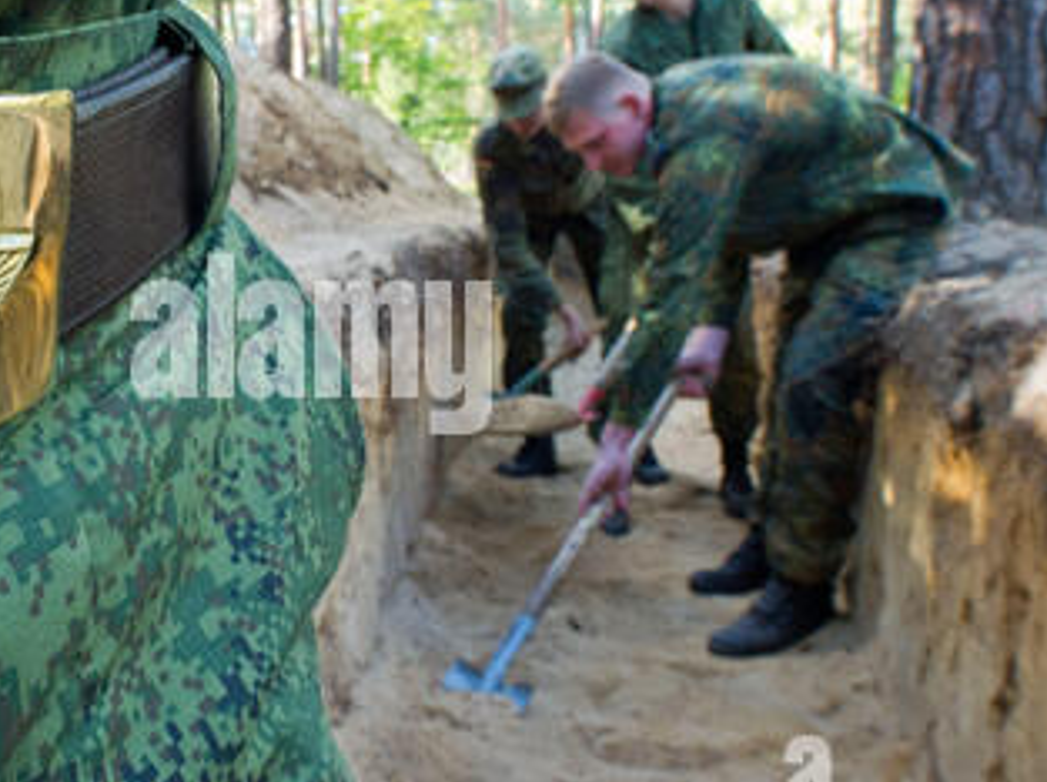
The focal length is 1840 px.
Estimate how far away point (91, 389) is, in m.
1.905
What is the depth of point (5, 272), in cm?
181.5
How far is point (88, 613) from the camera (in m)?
1.866
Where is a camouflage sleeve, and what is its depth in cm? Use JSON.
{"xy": [680, 265], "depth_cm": 412.9}
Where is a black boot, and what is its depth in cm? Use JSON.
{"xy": [777, 619], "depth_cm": 429.0}
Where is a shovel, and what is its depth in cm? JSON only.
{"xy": [550, 579], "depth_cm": 435.6}
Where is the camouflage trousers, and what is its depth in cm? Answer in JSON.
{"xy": [831, 392], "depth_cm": 418.6}
